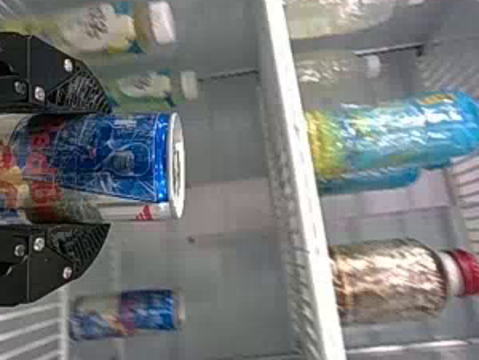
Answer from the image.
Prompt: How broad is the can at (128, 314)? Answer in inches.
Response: My estimate is 2 inches.

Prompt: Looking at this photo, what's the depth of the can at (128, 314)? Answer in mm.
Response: Maybe 400 millimeters.

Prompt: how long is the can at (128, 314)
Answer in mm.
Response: 138 millimeters, roughly.

